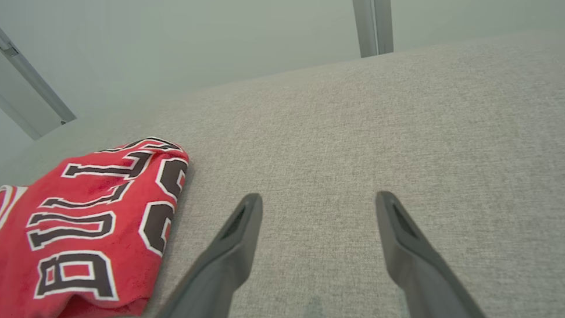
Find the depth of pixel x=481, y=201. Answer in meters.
0.150m

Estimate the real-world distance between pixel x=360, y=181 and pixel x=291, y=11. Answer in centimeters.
55.4cm

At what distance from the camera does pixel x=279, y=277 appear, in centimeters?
15.8cm

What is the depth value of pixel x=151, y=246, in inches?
7.2in

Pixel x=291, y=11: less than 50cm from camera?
No

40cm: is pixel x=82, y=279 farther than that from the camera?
No

